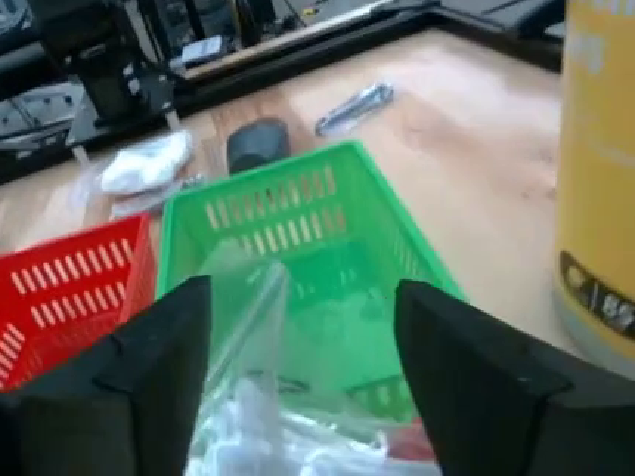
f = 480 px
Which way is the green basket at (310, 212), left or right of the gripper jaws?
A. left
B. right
B

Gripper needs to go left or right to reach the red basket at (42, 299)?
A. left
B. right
A

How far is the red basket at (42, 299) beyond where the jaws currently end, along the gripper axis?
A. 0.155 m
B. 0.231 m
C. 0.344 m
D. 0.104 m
A

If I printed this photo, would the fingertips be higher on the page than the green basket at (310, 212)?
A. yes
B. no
B

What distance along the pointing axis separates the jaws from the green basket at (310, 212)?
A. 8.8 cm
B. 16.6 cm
B

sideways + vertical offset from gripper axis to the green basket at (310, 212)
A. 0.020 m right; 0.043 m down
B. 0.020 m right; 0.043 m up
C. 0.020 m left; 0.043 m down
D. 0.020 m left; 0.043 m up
A

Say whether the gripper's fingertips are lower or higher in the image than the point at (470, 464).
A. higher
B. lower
A

